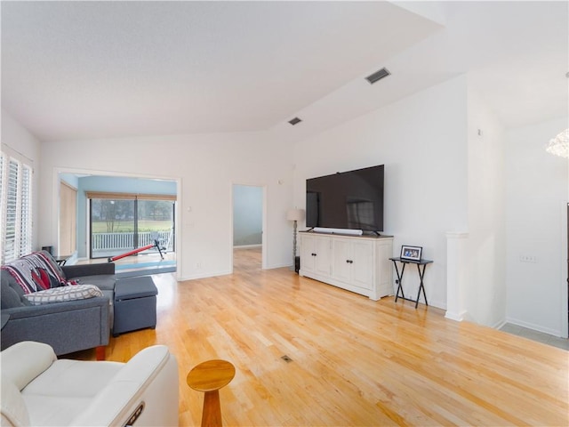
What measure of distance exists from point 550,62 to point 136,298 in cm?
526

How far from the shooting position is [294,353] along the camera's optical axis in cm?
237

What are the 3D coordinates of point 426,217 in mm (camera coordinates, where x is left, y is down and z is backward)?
(-2076, 59, -3748)

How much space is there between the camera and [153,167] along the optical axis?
4.80m

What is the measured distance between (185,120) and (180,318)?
2.95 meters

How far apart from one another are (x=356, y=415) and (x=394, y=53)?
3.55 m

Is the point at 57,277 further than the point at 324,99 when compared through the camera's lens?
No

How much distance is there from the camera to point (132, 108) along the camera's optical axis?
3201mm

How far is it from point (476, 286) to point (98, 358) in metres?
4.58

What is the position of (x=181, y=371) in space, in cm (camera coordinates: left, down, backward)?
(85, 130, -211)

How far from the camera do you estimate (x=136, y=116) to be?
3.52m

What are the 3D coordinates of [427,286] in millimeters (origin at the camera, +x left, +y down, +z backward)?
(-2051, 1042, -3680)

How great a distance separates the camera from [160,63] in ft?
7.39

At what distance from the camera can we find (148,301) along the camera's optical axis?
9.26ft

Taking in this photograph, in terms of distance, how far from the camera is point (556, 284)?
13.5ft

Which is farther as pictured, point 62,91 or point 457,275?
point 457,275

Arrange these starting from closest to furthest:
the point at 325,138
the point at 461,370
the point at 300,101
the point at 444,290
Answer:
the point at 461,370, the point at 444,290, the point at 300,101, the point at 325,138

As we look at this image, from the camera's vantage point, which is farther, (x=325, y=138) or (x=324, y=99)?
(x=325, y=138)

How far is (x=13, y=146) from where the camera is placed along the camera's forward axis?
9.66ft

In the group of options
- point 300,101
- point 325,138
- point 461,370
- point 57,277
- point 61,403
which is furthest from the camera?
point 325,138

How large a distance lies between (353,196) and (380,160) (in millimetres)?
761

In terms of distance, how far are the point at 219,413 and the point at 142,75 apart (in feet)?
8.98

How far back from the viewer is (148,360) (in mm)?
1186
